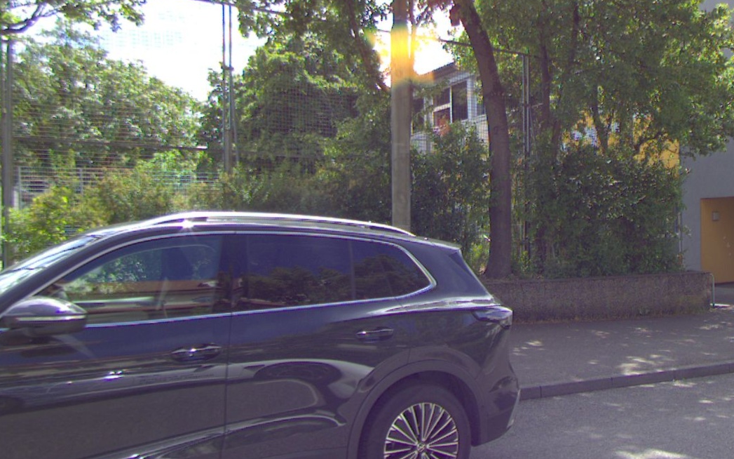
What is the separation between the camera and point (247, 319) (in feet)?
11.9

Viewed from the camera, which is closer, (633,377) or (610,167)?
(633,377)

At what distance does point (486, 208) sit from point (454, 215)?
42.0 inches

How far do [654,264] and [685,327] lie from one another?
2.72 meters

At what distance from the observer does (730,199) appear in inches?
837

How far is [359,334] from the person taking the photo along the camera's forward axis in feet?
12.5

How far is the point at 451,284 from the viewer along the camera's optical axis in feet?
14.1

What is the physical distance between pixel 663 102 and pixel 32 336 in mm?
10627

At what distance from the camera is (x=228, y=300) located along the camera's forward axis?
3712mm

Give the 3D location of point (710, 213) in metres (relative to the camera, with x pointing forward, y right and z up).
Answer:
(20.78, 10.85, 0.50)

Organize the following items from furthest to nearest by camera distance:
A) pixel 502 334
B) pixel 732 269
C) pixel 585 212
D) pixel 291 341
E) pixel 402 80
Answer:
pixel 732 269 → pixel 585 212 → pixel 402 80 → pixel 502 334 → pixel 291 341

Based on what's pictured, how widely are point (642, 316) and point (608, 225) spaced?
2.29 metres

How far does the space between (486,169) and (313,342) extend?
8.78 meters

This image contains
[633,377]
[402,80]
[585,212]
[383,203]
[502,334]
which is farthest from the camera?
[585,212]

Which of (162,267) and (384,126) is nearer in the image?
(162,267)

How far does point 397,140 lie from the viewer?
10.1m

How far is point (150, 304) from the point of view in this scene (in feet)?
15.7

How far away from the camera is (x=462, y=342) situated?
4.07 metres

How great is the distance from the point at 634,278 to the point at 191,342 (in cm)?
1117

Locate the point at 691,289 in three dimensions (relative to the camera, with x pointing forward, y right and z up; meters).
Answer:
(13.51, 6.66, -1.18)

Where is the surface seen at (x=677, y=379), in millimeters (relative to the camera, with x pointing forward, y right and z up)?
(7555, 3560, -1649)

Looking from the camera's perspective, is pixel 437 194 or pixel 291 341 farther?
pixel 437 194

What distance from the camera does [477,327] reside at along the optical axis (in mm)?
4188
